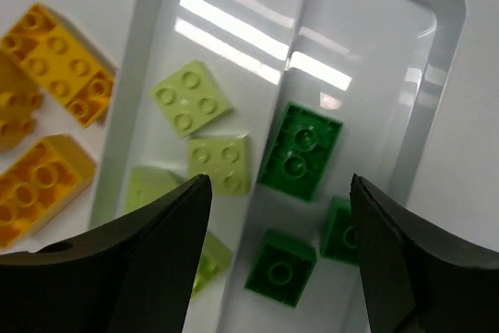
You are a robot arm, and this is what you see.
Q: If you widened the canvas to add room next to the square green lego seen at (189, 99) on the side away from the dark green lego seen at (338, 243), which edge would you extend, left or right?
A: left
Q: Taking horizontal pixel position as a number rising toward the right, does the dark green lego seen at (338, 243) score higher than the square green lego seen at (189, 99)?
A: yes
